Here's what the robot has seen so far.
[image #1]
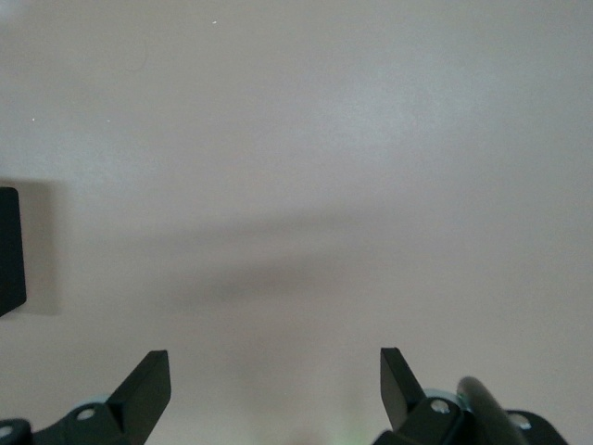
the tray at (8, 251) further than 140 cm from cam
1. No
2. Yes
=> 1.
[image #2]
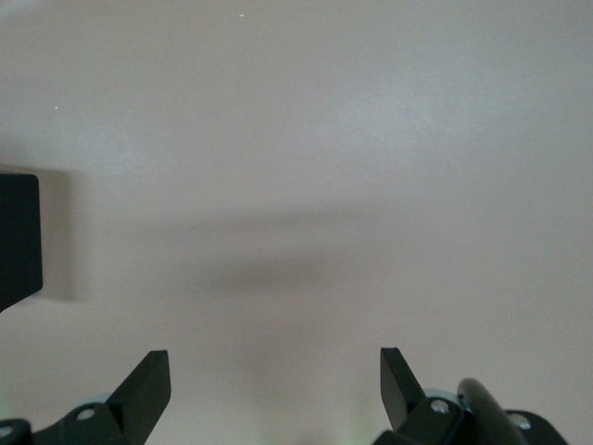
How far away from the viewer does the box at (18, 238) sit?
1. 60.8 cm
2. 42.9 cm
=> 1.
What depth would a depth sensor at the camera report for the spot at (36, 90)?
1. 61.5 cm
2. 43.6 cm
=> 1.
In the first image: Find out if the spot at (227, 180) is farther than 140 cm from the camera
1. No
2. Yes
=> 1.
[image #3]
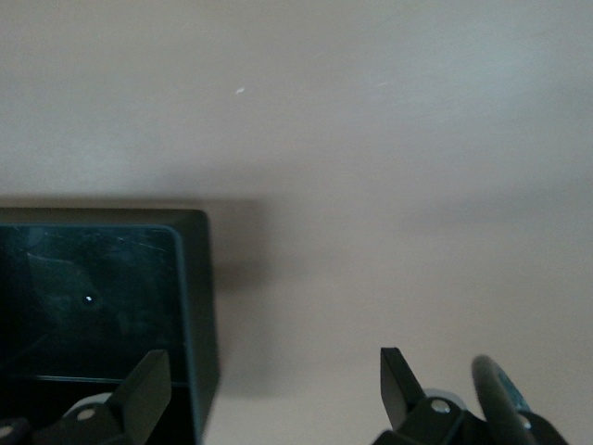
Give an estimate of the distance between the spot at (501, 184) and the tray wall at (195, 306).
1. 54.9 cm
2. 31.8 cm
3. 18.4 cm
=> 2.
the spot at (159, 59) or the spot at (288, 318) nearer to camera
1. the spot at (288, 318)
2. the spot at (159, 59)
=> 2.
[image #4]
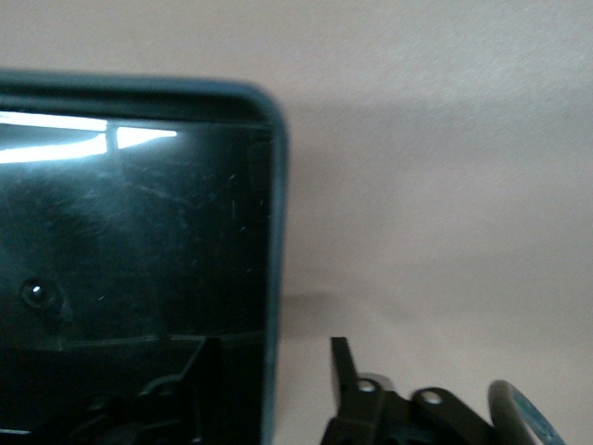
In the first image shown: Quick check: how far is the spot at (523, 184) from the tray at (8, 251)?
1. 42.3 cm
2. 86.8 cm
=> 2.
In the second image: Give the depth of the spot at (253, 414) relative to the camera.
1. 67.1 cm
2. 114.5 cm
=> 1.
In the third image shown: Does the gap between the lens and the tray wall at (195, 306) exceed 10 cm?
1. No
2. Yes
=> 2.
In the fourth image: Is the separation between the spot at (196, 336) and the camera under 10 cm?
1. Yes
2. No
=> 2.
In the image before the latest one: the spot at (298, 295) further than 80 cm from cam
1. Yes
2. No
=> 2.
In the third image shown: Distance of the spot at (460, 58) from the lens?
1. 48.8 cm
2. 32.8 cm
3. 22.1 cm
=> 2.
